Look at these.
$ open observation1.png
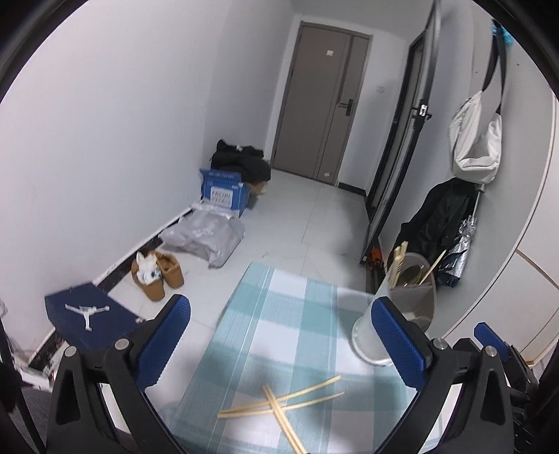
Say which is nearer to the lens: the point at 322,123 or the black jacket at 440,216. The black jacket at 440,216.
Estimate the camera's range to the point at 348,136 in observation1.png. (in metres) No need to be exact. 2.2 meters.
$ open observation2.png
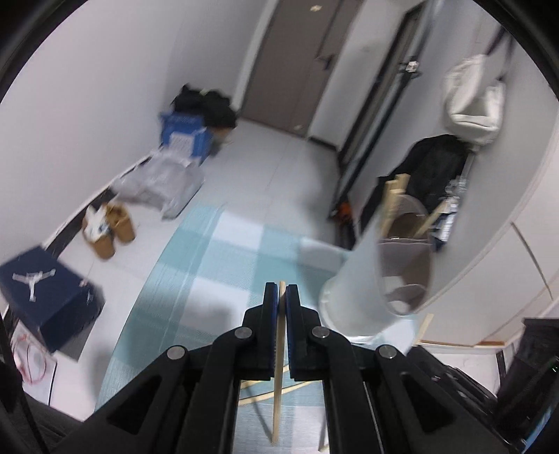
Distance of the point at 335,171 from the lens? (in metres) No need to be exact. 1.9 meters.
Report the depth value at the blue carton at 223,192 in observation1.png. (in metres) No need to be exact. 1.3 meters.
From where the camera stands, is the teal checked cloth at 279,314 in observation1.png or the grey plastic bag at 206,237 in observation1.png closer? The teal checked cloth.
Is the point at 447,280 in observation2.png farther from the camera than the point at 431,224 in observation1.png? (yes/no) No.
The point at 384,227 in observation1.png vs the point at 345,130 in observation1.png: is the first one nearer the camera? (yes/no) Yes.
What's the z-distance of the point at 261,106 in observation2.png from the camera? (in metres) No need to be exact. 2.1 meters.
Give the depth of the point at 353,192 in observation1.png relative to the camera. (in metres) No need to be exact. 2.5 meters.
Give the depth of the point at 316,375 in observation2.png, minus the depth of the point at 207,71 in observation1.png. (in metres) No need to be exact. -0.8 meters.
